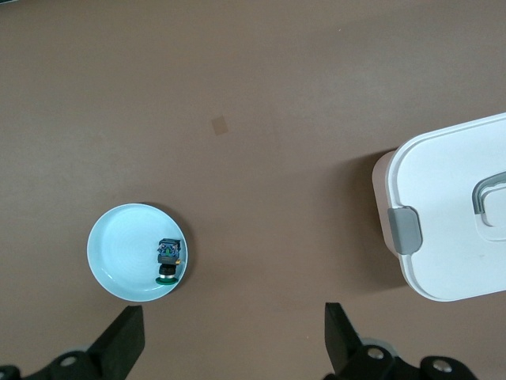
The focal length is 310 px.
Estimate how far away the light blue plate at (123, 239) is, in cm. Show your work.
Physical size ~ 18.3 cm
Opposite edges: (88, 252), (186, 252)
Size in pixels = 186 - 88 = 98 px
Depth = focal length * physical size / size in pixels = 310 * 18.3 / 98 = 57.9 cm
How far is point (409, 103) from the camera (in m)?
0.54
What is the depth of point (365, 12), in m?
0.52
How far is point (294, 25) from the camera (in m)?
0.53
